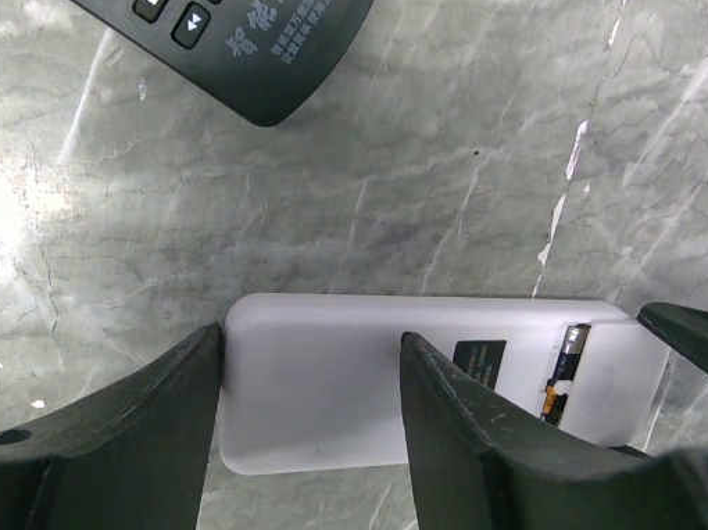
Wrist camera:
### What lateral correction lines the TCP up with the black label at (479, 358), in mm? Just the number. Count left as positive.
-49

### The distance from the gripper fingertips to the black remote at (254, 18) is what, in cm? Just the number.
8.2

